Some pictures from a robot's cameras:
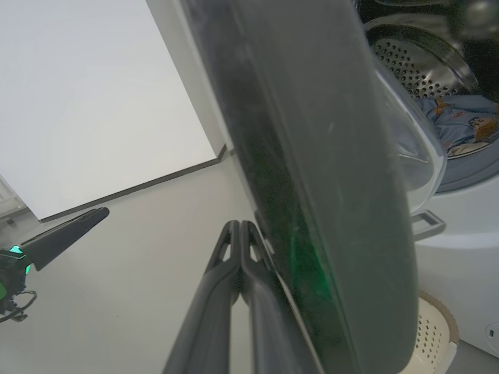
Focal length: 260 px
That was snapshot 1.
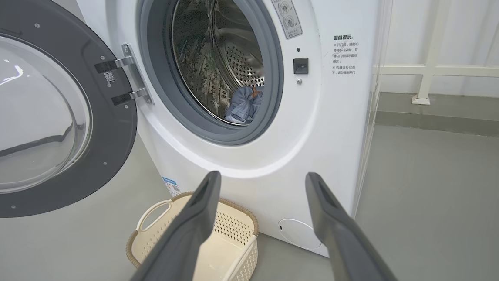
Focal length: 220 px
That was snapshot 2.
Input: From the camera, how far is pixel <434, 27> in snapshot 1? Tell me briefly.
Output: That's 1.6 feet.
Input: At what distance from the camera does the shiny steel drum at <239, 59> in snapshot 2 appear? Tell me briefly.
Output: 2.3 feet or so.
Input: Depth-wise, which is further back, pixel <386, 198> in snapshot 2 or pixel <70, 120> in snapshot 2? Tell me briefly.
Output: It's pixel <386, 198> in snapshot 2.
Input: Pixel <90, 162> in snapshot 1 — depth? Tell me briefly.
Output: 6.1 feet or so.
